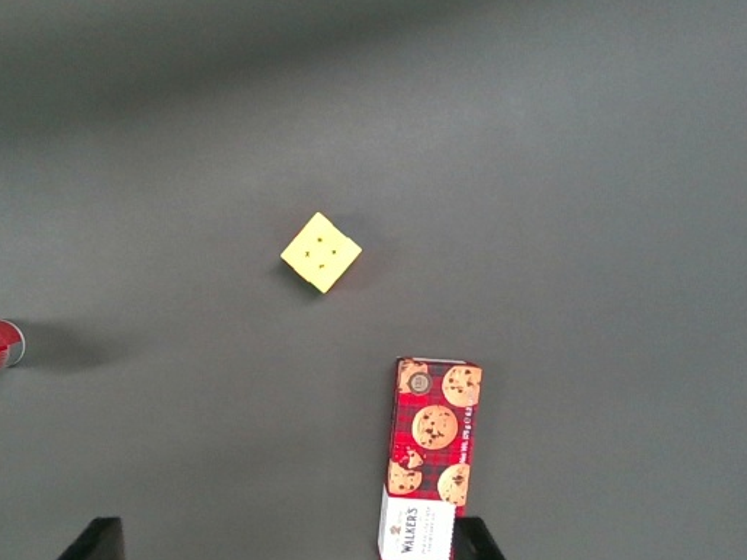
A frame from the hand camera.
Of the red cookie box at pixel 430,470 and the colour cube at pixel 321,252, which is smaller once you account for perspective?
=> the colour cube
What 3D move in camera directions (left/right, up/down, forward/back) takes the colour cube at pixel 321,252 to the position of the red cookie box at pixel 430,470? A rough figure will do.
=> right: 12 centimetres; down: 22 centimetres; forward: 5 centimetres
